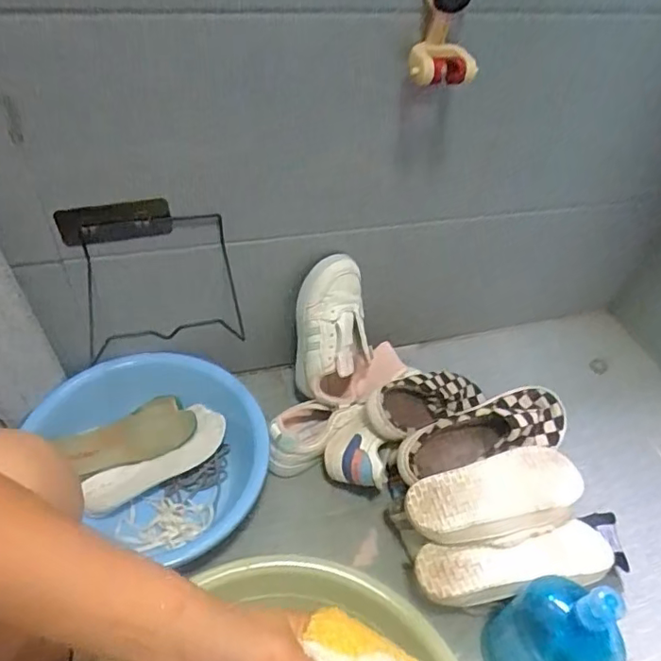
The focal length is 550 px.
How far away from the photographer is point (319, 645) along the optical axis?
309 mm

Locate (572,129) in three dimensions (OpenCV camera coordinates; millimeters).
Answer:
(349, -289, 794)

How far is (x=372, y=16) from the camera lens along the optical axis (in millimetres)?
668

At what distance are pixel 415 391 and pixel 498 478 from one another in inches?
7.27

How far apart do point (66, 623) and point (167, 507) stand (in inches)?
19.92

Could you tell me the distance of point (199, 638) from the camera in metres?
0.297

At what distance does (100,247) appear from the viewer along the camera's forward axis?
715 mm

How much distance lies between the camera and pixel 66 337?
76.9 centimetres

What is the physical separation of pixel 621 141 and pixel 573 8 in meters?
0.244

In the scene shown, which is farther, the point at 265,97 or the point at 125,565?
the point at 265,97

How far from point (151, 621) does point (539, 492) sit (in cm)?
55.4

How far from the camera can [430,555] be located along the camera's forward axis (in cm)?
70.0

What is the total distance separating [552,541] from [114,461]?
607 mm

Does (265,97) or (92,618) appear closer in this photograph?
(92,618)

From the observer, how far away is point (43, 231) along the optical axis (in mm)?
686

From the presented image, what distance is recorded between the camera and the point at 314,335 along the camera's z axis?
32.54 inches

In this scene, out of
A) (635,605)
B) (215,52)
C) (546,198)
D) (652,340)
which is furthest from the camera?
(652,340)

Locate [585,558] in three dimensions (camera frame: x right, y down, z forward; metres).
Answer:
(0.317, 0.283, 0.683)

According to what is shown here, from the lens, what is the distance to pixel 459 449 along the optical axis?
0.796 m

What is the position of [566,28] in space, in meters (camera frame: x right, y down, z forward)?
(0.293, -0.375, 0.686)

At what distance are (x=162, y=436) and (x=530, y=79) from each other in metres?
0.726

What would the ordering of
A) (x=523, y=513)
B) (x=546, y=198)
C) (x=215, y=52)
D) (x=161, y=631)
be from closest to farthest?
(x=161, y=631)
(x=215, y=52)
(x=523, y=513)
(x=546, y=198)

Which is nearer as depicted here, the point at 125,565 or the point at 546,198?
the point at 125,565
